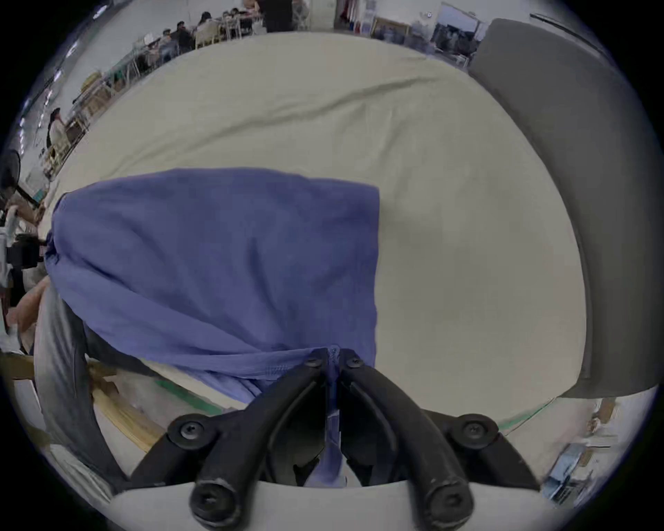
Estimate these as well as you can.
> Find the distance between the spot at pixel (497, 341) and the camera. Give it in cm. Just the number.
57.6
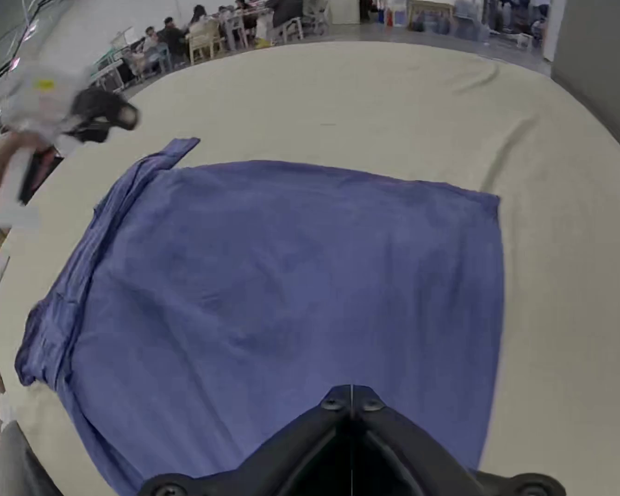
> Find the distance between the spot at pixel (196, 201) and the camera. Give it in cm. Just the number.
31.1
